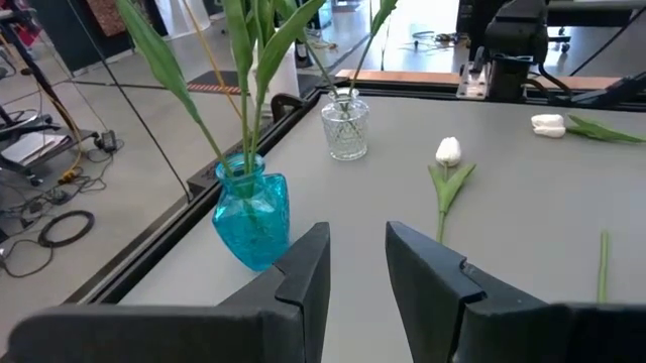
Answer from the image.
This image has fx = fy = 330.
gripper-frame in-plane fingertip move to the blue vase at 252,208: left: 0.08 meters, down: 0.07 meters
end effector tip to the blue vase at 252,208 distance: 0.21 meters
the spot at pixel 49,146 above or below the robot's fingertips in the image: above
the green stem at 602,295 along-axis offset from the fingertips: 0.14 meters
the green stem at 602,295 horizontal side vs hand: right
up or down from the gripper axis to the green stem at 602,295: down
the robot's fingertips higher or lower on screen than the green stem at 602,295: higher
